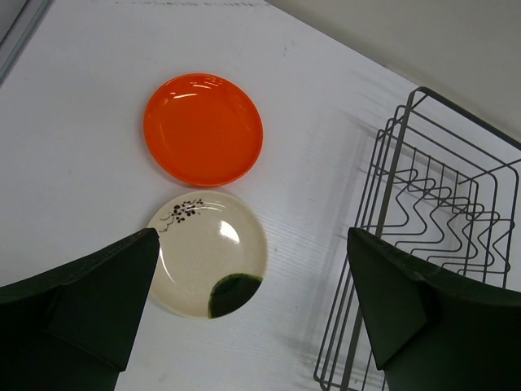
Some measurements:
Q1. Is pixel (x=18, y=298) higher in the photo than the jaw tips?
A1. No.

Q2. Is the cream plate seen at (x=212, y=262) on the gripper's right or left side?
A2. Left.

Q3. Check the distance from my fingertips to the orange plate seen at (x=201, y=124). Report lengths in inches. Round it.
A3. Roughly 12 inches.

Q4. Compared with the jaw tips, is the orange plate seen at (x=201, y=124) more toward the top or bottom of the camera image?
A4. Top.

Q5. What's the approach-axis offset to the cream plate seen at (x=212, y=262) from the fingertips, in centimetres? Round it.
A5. Roughly 10 centimetres.

